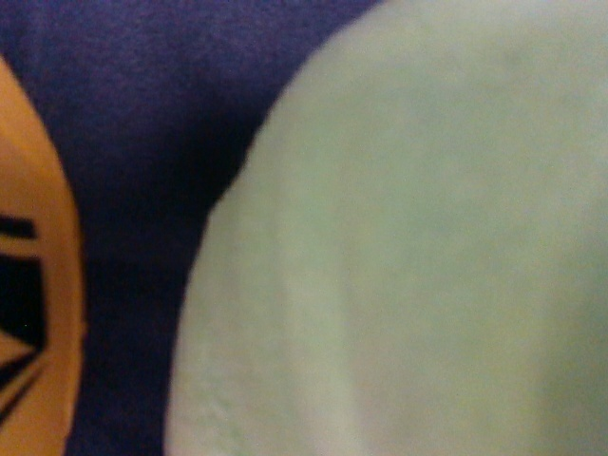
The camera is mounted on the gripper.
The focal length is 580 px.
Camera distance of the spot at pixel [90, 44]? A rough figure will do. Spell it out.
Fourteen centimetres.

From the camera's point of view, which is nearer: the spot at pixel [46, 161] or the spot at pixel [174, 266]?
The spot at pixel [46, 161].

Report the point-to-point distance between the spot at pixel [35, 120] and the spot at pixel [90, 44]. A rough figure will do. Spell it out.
Six centimetres.

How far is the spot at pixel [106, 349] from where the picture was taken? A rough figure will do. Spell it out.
Fourteen centimetres.

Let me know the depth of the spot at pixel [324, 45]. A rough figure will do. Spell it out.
Fourteen centimetres.

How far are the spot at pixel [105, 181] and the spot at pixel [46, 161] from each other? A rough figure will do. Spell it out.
Five centimetres.

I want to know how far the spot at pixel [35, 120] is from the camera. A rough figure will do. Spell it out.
Nine centimetres.

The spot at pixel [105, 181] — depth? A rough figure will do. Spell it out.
Fourteen centimetres.

